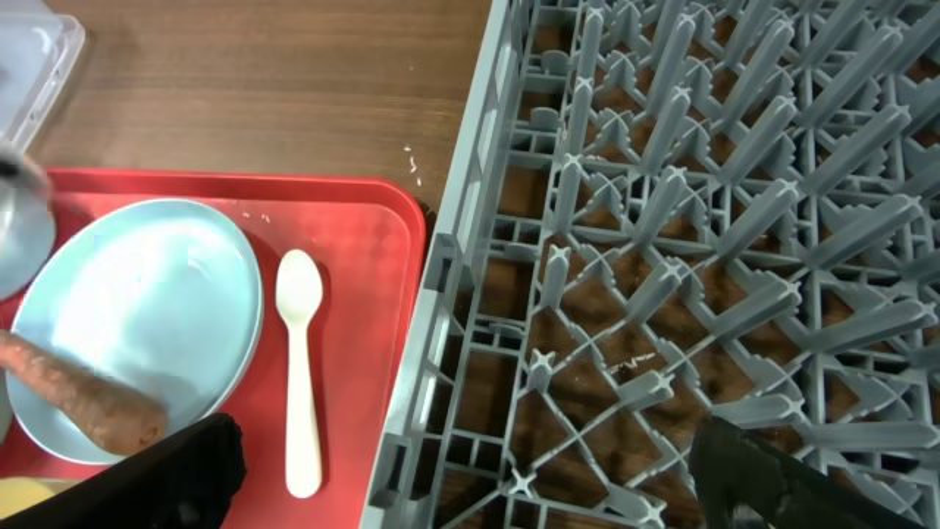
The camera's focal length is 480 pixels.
<question>Please find the distance between the handle @ 304,470 and the gripper's fingertips.</question>
<answer>About 23.6 cm</answer>
<question>Please find the distance between the plate @ 141,306 and the gripper's fingertips.</question>
<answer>About 34.7 cm</answer>
